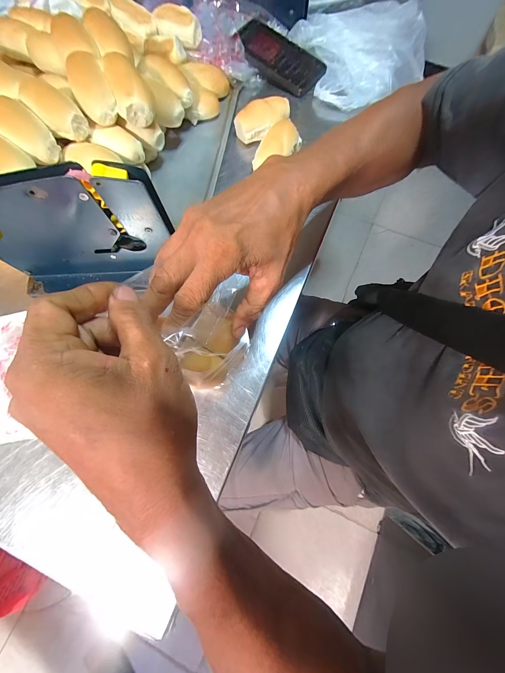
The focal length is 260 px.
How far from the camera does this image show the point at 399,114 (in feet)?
0.789

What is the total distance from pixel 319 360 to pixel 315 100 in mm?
426

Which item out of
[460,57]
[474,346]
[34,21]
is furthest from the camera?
[460,57]

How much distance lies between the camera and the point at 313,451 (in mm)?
453

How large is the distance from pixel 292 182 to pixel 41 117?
32.8 cm

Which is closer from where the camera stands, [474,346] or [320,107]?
[474,346]

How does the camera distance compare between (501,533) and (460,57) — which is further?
(460,57)

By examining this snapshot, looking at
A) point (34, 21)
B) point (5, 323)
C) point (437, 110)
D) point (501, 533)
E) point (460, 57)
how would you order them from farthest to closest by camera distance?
point (460, 57) → point (34, 21) → point (5, 323) → point (437, 110) → point (501, 533)

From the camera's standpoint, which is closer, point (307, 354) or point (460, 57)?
point (307, 354)

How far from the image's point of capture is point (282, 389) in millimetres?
963

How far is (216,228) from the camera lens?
0.175m

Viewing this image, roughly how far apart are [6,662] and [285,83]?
1656 millimetres

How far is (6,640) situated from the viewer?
79.3cm

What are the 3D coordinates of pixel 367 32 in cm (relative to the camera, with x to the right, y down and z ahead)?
(18.5, -48.8, 41.1)

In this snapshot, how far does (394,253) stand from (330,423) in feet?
3.332

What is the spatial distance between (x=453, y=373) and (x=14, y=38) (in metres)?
0.715

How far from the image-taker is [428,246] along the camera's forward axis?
109.7 cm

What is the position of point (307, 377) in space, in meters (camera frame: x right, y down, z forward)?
(0.096, 0.071, 0.444)

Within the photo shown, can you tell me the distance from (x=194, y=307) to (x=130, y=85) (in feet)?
1.102

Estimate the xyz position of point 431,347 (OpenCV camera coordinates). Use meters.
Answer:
(0.173, 0.011, 0.247)

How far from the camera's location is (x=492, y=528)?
157 mm

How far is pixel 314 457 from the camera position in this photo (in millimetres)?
459

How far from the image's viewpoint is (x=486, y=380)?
0.182 meters
